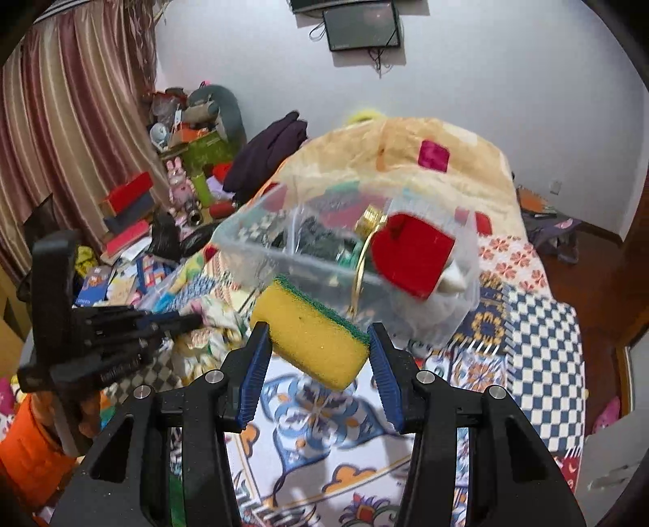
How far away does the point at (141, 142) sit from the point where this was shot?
133.1 centimetres
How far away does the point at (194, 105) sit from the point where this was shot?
142.3 centimetres
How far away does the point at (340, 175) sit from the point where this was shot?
65.4 centimetres
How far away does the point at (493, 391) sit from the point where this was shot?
6.1 centimetres
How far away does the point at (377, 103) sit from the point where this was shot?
120.0 centimetres
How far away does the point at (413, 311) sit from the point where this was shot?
19.2 centimetres
